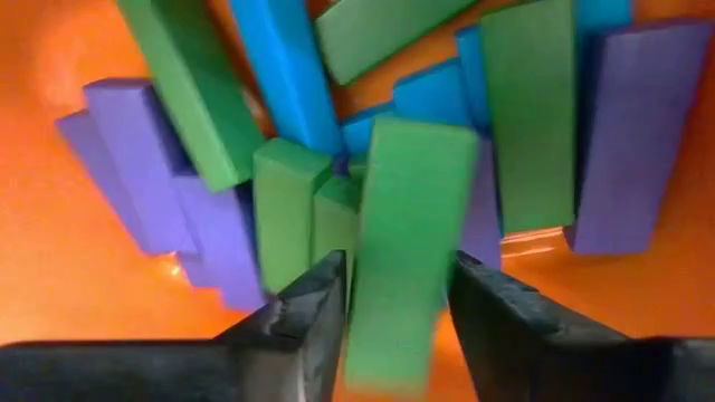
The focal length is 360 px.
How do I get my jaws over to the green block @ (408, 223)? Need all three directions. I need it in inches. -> 0.0 in to the right, then 0.7 in up, then 0.4 in back.
